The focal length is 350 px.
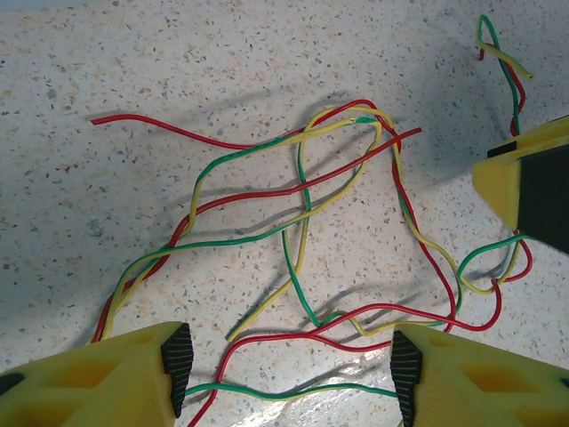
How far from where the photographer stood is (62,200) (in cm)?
16.8

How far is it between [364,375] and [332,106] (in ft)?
0.550

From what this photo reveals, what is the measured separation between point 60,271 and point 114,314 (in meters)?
0.033

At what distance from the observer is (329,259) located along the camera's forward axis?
0.683 ft

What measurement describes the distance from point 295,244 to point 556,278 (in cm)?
21.5

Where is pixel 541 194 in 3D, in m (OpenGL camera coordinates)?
(0.113, 0.008, -0.151)

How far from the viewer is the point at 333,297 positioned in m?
0.206

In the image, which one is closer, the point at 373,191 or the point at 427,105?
the point at 373,191

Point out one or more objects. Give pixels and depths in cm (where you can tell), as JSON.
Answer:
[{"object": "desk", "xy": [107, 53], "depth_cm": 18.3}, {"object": "green strand", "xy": [296, 393]}]

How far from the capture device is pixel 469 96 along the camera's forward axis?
263mm

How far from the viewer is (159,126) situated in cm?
18.7

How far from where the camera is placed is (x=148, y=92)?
188 millimetres

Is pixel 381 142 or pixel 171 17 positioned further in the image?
pixel 381 142

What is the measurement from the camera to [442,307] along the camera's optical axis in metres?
0.229

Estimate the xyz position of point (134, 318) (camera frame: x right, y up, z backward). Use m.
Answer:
(-0.074, -0.053, -0.171)

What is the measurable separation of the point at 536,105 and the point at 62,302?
1.192 feet

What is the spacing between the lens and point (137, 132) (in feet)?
0.601

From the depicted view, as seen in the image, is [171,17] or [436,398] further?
[171,17]
